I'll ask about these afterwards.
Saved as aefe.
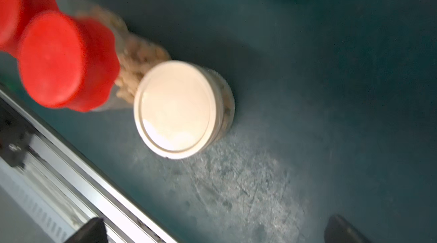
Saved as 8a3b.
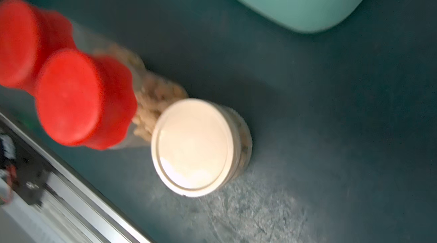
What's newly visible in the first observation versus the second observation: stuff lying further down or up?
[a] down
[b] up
a
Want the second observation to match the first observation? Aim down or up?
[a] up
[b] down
b
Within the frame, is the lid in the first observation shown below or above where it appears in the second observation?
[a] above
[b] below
a
